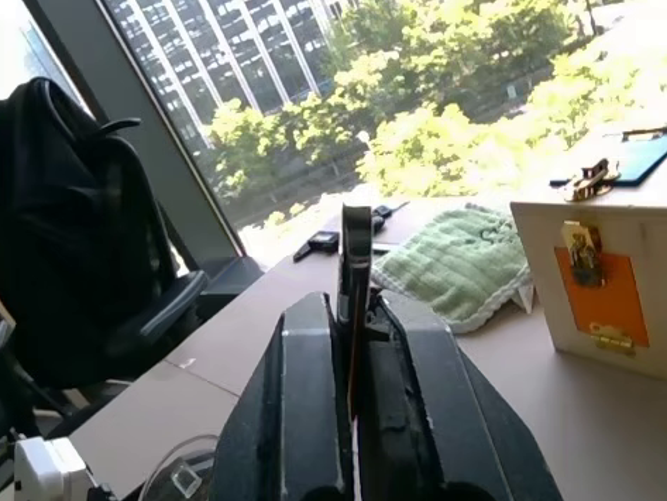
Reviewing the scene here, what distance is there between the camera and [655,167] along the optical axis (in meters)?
0.333

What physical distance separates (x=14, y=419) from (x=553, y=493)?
1.056m

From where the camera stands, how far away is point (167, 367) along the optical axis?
0.712 m

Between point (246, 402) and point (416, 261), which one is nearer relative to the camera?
point (246, 402)

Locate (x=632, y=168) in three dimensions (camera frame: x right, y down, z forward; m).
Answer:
(0.171, -0.046, 0.338)

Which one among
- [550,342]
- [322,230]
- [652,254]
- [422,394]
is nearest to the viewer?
[422,394]

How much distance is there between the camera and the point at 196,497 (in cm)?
29.1

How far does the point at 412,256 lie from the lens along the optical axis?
568 millimetres

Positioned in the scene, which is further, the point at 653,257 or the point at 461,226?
the point at 461,226

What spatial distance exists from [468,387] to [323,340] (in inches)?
0.78

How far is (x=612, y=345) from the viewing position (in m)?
0.377

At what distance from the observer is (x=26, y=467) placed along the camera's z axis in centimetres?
25.9

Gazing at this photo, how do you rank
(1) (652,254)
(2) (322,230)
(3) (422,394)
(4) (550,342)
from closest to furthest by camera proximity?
1. (3) (422,394)
2. (1) (652,254)
3. (4) (550,342)
4. (2) (322,230)

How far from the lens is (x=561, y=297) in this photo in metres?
0.386

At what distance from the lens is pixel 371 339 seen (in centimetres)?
8.1

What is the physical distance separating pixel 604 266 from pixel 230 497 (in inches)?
13.14

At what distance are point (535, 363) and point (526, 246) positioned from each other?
99mm

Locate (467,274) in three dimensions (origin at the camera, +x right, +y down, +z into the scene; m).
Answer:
(0.117, 0.022, 0.506)

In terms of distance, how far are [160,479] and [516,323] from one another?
30.9cm

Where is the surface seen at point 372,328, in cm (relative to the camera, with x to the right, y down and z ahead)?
(0.6, 1.1, 8.1)

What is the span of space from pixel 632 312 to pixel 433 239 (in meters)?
0.238

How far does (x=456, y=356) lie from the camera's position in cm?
7.5

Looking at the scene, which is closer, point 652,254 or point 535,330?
point 652,254
